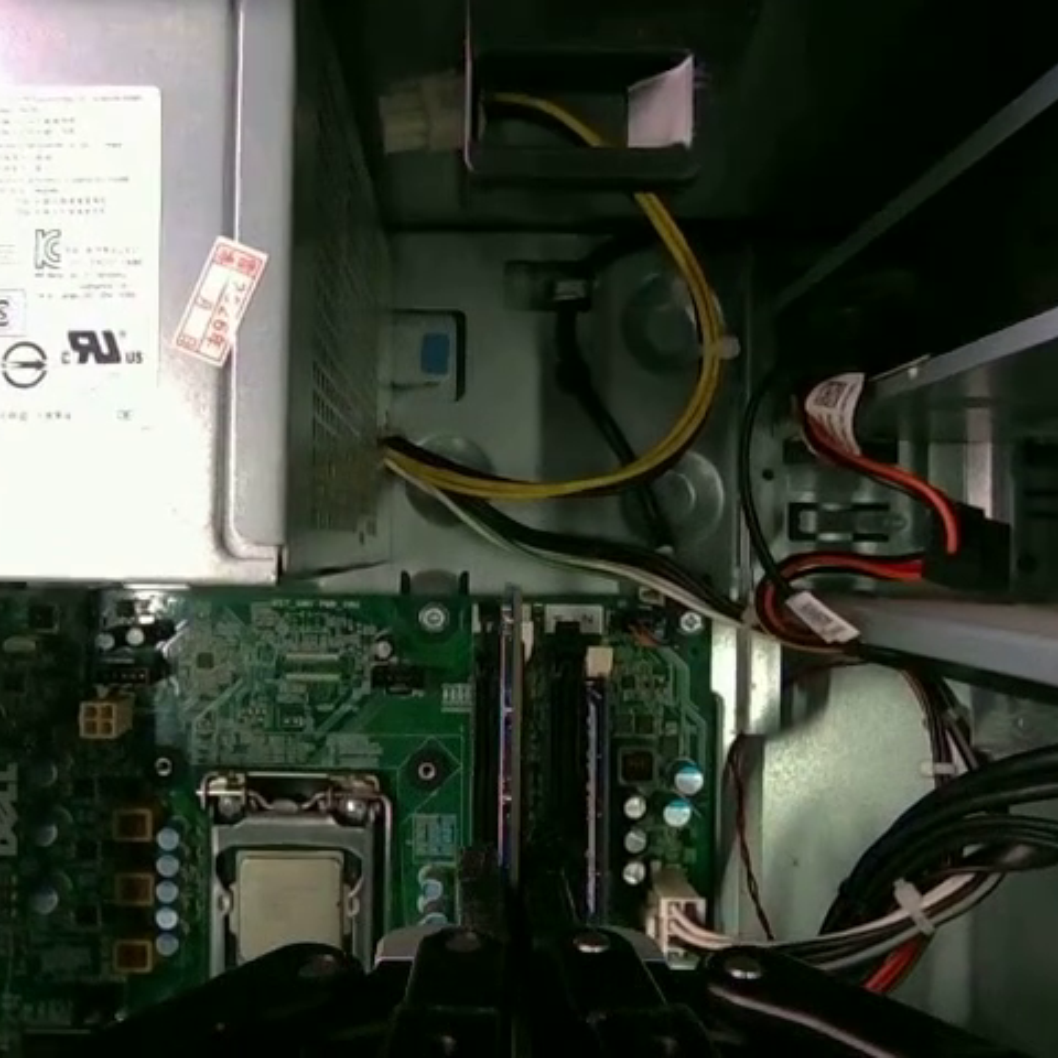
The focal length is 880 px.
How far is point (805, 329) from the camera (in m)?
0.231
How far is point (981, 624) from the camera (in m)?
0.139
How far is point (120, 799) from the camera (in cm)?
24.7
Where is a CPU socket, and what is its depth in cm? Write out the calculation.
Pixel: (298, 836)
Edge pixels: (212, 873), (388, 863)
Span in the image = sqrt((388 - 212)^2 + (873 - 863)^2) = 176 px
Real span ≈ 4.9 cm
Depth = focal length * real span / span in the image = 880 * 4.9 / 176 = 24.5 cm
